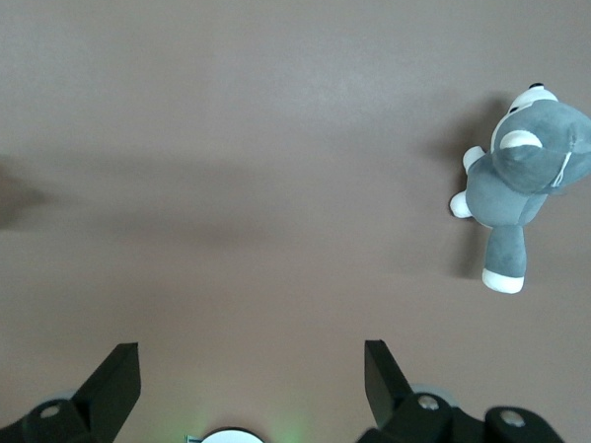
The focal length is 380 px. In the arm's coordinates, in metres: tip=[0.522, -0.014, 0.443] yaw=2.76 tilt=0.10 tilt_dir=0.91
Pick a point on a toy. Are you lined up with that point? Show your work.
Toy: at (539, 154)
Spot straight below the gripper: (275, 185)
Gap right in the picture ≈ 0.308 m
Gap up in the picture ≈ 0.057 m
Picture right, in the arm's axes = (cos(yaw), sin(yaw)) = (cos(2.76), sin(2.76)) = (-0.928, 0.372)
Picture up, in the arm's axes = (-sin(yaw), cos(yaw)) = (-0.372, -0.928)
Move = gap right × picture right + gap up × picture up = 0.308 × (-0.928, 0.372) + 0.057 × (-0.372, -0.928) = (-0.307, 0.062) m
Goal = tip + move = (0.522, -0.014) + (-0.307, 0.062) = (0.215, 0.048) m
Length of the move = √((-0.307)² + 0.062²) = 0.313 m
Lined up (within 0.02 m)? 0.313 ≥ 0.02, so no
